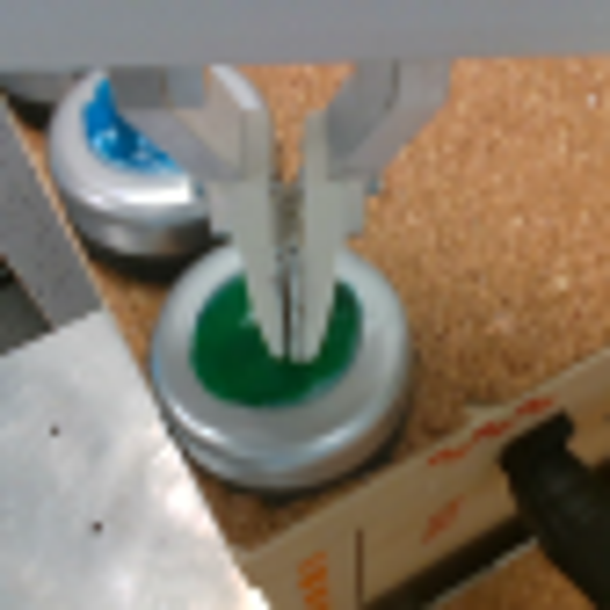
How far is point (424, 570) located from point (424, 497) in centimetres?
16.4

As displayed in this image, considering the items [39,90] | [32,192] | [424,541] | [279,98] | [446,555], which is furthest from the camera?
[32,192]

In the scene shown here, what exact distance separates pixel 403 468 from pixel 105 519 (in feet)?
1.62

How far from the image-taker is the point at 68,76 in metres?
0.25

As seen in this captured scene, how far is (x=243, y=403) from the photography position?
0.18m

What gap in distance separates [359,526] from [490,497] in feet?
0.35

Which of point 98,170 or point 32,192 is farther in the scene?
point 32,192

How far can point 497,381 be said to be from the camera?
8.66 inches

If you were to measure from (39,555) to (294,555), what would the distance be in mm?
478

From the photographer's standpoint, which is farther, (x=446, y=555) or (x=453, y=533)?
(x=446, y=555)

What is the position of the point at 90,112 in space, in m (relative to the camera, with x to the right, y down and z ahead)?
(-0.063, -0.055, 0.218)

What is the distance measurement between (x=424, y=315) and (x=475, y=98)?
9.4 centimetres

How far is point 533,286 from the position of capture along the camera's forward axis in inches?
9.27

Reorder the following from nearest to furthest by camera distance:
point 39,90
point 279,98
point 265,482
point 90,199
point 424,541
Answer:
point 265,482
point 90,199
point 39,90
point 279,98
point 424,541

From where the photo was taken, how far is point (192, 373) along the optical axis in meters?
0.19

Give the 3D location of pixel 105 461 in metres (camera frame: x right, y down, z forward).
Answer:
(-0.180, 0.135, 0.669)

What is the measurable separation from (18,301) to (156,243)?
1666 mm

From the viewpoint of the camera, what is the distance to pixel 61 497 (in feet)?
2.15

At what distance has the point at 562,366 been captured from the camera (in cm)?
22.2

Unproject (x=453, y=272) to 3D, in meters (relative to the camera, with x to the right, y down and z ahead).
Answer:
(0.044, -0.011, 0.240)

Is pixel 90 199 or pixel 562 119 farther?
pixel 562 119

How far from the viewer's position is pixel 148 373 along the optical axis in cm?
19.9

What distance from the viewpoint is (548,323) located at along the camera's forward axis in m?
0.23
